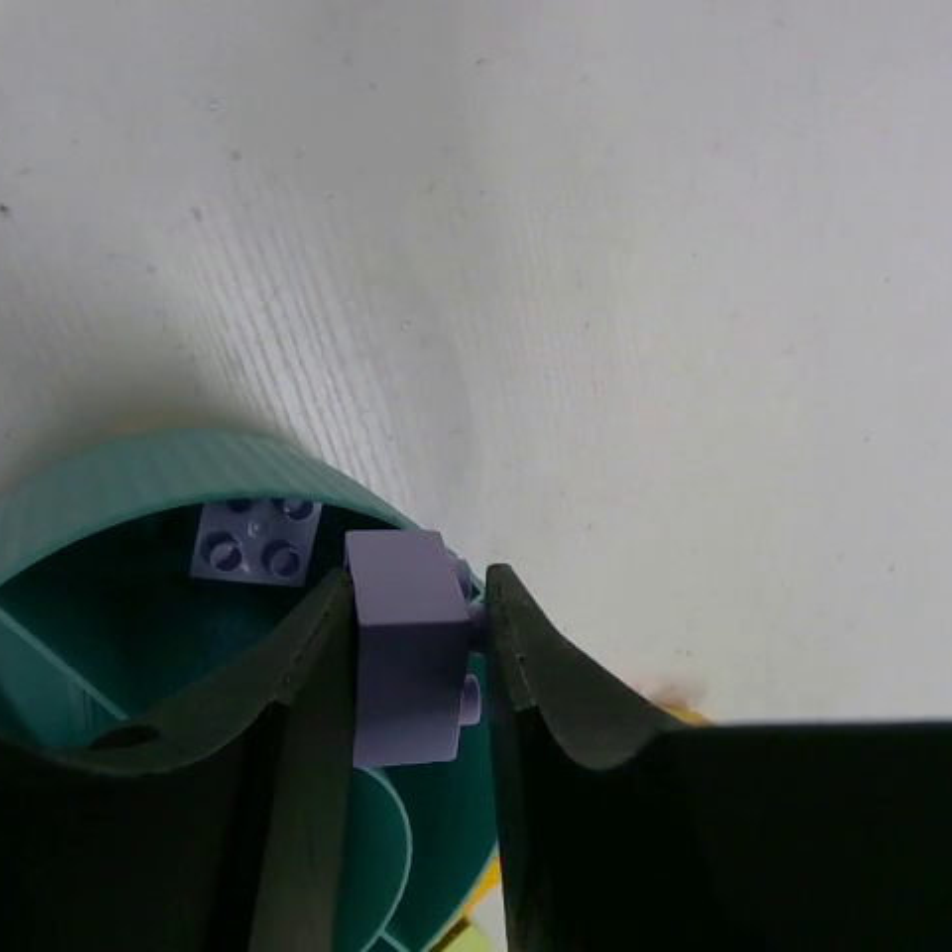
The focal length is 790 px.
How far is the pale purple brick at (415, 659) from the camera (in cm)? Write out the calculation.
Real size ≈ 4.3 cm
Endpoints: (411, 530), (420, 764)
Size in the image = √((420 − 411)² + (764 − 530)²) = 234 px
Depth = focal length × real size ÷ size in the image = 790 × 4.3 ÷ 234 = 14.5 cm
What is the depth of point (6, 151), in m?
0.198
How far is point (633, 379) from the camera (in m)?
0.307
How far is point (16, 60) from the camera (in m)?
0.194
